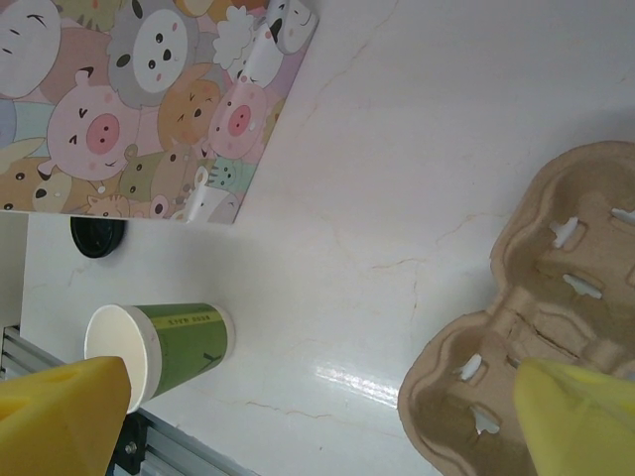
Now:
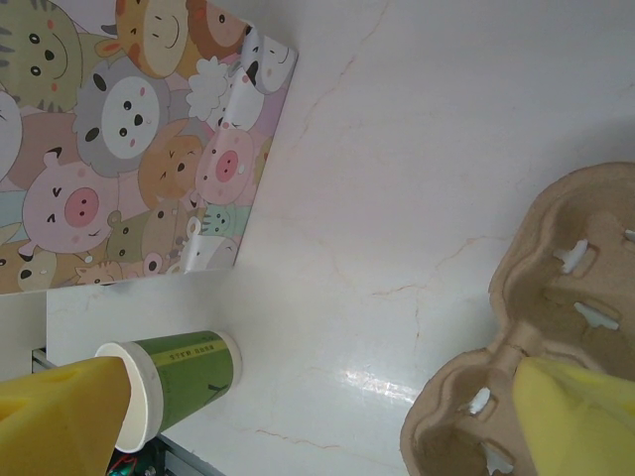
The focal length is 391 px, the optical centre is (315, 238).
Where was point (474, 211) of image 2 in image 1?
[475, 190]
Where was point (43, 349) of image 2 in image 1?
[16, 327]
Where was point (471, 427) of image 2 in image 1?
[462, 392]
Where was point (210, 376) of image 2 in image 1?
[206, 345]
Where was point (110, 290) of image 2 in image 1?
[97, 263]
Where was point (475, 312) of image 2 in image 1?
[471, 284]
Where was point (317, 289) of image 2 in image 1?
[317, 262]
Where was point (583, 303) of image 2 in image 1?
[571, 275]
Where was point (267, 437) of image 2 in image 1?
[257, 409]
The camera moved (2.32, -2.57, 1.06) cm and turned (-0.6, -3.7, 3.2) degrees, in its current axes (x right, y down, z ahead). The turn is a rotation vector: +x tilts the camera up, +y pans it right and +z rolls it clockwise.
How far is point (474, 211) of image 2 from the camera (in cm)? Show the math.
In image 1: (475, 190)
Lens distortion: small
With the camera's turn undone = (475, 190) rotated by (0.6, 3.7, -3.2) degrees = (502, 175)
Shift in y = 175 - 211 = -36 px
Pixels from centre = 175 - 238 = -63 px
Depth = (focal length · move down - pixels from centre · move ahead) / shift = (391 · (-2.57) - (-63) · 1.06) / (-36) = (-1004.87 - (-66.78)) / (-36) = -938.09 / (-36) = 26.1 cm
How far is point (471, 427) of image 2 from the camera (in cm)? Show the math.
In image 1: (462, 392)
Lens distortion: small
With the camera's turn undone = (462, 392) rotated by (0.6, 3.7, -3.2) degrees = (499, 382)
Shift in y = 382 - 427 = -45 px
Pixels from centre = 382 - 238 = 144 px
Depth = (focal length · move down - pixels from centre · move ahead) / shift = (391 · (-2.57) - 144 · 1.06) / (-45) = (-1004.87 - 152.64) / (-45) = -1157.51 / (-45) = 25.7 cm
